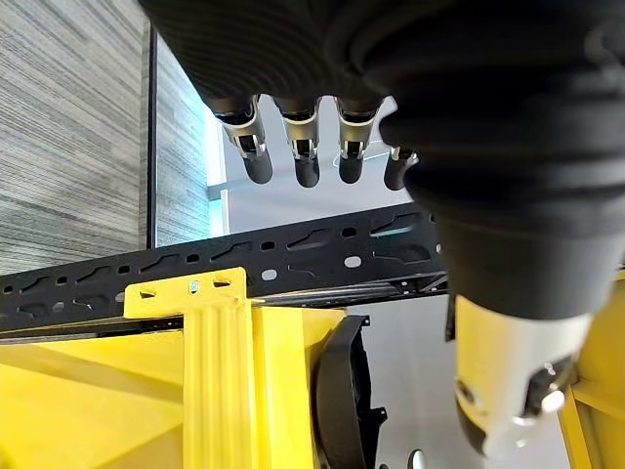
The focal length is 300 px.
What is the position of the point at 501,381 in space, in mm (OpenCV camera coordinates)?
(36, 26, 61)

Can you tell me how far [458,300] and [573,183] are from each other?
28mm

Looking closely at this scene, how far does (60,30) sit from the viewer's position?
2.240 feet

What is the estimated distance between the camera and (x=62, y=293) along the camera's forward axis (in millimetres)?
247

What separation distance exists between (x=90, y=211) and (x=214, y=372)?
69.7cm

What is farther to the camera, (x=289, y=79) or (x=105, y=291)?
(x=105, y=291)

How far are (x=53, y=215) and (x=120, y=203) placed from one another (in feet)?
0.513

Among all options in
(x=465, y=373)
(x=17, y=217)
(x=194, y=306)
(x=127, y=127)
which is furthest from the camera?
(x=127, y=127)

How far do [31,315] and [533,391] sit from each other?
12.94 inches

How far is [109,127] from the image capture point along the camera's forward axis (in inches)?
30.25

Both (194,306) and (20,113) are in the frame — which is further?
(20,113)

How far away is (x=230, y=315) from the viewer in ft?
0.664

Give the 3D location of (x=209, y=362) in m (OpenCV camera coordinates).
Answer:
(-0.070, 0.070, 0.196)

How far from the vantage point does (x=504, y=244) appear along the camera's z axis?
48 mm

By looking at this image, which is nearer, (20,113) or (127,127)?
(20,113)

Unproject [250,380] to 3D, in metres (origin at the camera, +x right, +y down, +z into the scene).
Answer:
(-0.042, 0.079, 0.190)

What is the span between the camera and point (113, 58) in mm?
806

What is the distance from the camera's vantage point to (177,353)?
0.737 feet

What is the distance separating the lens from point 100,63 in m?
0.769

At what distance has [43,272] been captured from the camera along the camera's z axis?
10.32 inches

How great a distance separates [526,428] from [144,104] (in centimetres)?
107.4

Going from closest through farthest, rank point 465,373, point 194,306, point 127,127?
point 465,373 → point 194,306 → point 127,127
